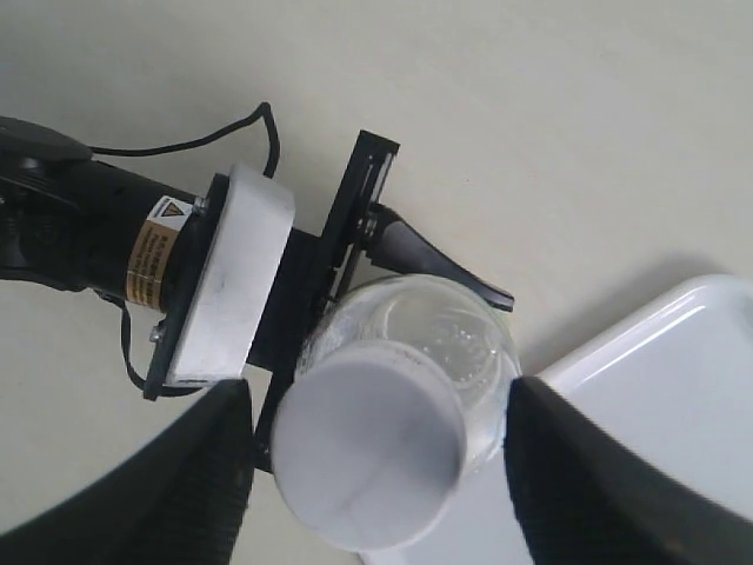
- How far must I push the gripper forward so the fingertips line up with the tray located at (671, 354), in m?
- 0.175 m
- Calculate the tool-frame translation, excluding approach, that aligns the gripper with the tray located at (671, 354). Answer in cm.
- 16.1 cm right; 8.5 cm down
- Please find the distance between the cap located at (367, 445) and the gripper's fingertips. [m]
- 0.010 m
